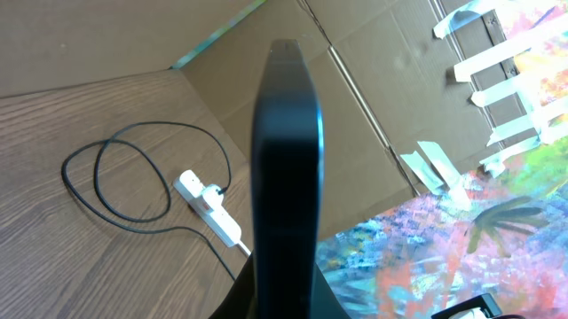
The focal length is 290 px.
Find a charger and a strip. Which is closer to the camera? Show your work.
Charger: at (204, 198), depth ≈ 61.8 cm
Strip: at (413, 159), depth ≈ 97.7 cm
Depths: 61.8 < 97.7
Closer: charger
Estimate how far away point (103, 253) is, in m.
0.422
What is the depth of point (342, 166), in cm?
100.9
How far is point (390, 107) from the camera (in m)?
0.921
